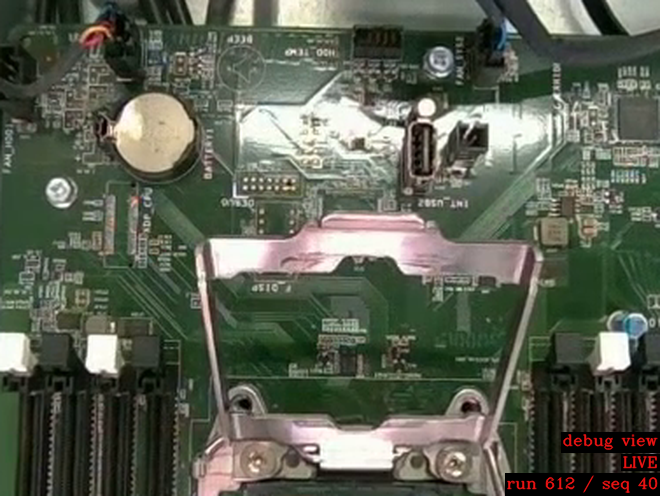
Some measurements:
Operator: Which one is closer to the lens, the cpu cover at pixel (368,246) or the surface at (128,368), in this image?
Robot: The cpu cover at pixel (368,246).
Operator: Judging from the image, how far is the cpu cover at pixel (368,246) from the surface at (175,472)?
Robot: 3.2 inches.
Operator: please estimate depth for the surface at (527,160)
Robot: 7.0 inches.
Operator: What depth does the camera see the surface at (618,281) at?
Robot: 6.8 inches.
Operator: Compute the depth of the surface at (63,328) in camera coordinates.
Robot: 6.7 inches.
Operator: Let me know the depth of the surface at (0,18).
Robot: 7.1 inches.
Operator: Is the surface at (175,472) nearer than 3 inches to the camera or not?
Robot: No.
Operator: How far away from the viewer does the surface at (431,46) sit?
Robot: 7.2 inches.
